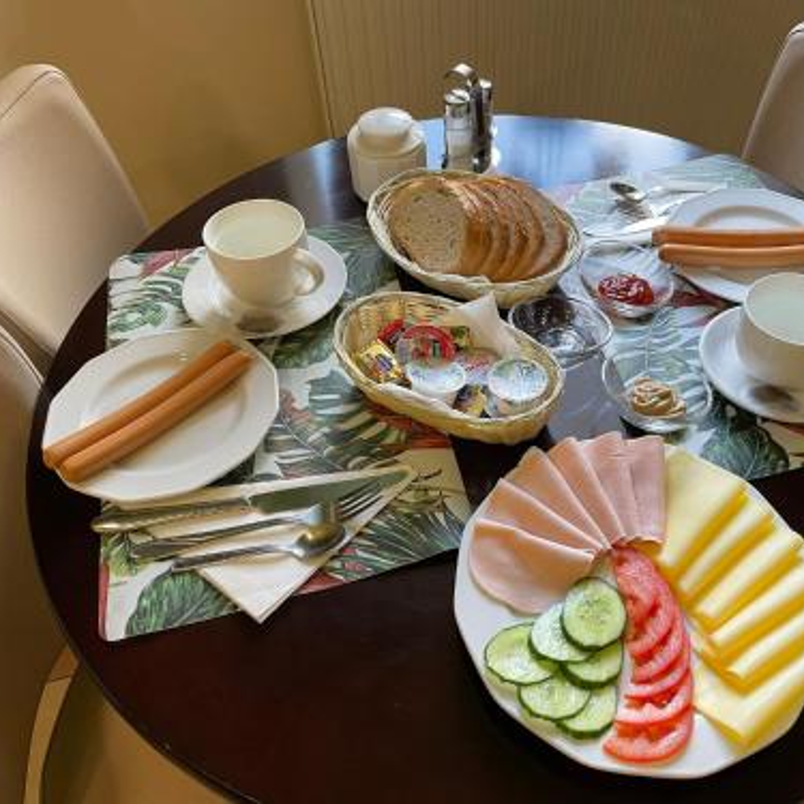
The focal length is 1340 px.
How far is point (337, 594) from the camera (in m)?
0.912
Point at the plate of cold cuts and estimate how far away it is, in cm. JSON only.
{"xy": [639, 609], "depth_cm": 88.0}
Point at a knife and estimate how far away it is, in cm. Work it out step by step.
Location: (234, 504)
Edges: (93, 526), (408, 470)
Apparent size = √((408 - 93)² + (526 - 470)²) = 320 px
Real size ≈ 22.5 cm
Depth = focal length · real size / apparent size = 1340 · 22.5 / 320 = 94.2 cm
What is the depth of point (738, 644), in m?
0.852
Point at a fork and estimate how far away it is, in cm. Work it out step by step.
Location: (249, 528)
Edges: (129, 554), (380, 496)
Apparent size = √((380 - 129)² + (554 - 496)²) = 258 px
Real size ≈ 18.3 cm
Depth = focal length · real size / apparent size = 1340 · 18.3 / 258 = 95.0 cm
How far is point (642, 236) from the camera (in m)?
1.182
